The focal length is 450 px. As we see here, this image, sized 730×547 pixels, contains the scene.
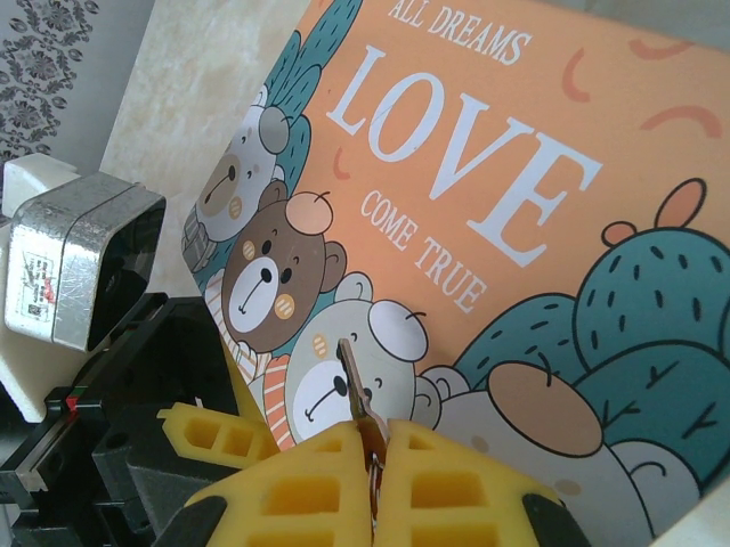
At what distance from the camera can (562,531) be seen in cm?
5.6

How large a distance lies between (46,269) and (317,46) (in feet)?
0.355

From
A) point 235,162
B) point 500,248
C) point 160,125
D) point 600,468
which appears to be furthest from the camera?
point 160,125

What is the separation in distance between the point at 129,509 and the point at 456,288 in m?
0.118

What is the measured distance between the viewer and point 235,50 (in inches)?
13.90

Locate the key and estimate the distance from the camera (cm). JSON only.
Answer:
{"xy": [355, 388], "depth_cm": 9.8}

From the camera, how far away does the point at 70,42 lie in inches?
20.65

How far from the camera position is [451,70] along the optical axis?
11.2 centimetres

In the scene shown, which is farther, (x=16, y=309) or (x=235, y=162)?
(x=235, y=162)

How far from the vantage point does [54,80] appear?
52.3cm

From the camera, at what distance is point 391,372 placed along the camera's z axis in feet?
0.344

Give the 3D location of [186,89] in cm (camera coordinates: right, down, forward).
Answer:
(-16.0, -16.9, 39.8)

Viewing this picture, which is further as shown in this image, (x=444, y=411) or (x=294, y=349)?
(x=294, y=349)

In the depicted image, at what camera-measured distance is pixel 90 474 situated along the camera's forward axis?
14.1 cm

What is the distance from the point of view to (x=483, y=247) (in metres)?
0.096

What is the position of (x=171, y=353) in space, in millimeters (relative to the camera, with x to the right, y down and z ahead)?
(-78, 30, 180)

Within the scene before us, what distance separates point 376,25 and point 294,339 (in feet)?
0.318

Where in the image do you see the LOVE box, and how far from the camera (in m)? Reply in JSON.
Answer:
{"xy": [489, 194], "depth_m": 0.098}

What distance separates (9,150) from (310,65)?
1.762 feet
